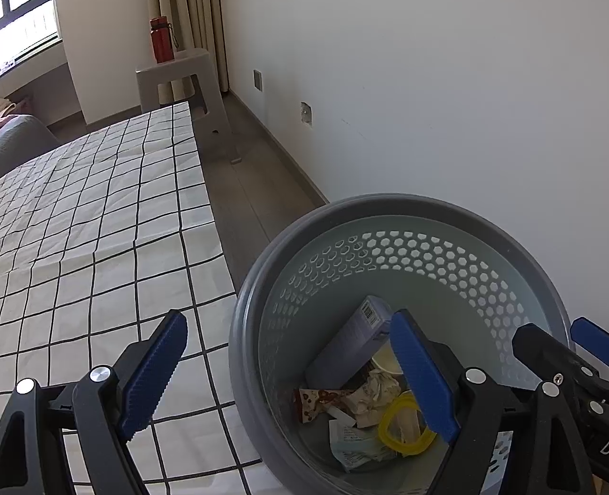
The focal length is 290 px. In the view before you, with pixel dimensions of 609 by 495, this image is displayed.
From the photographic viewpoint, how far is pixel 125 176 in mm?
317

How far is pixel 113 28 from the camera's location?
3.704ft

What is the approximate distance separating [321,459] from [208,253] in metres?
0.286

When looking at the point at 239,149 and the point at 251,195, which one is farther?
the point at 239,149

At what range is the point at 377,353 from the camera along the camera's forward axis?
12.96 inches

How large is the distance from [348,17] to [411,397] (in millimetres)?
681

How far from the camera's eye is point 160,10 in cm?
108.8

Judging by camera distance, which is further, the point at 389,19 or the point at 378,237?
the point at 389,19

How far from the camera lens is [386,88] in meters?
0.474

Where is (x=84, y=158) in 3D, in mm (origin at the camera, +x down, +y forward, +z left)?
(-147, 368, 362)

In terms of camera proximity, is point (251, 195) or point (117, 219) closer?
point (117, 219)

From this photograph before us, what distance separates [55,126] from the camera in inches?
64.06

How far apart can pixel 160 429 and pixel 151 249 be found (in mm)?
155

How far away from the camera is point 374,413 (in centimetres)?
31.4

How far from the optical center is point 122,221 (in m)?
0.262

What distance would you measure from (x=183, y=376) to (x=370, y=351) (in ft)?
0.737

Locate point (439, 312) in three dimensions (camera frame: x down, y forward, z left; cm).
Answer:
(7.6, 31.0, -15.7)
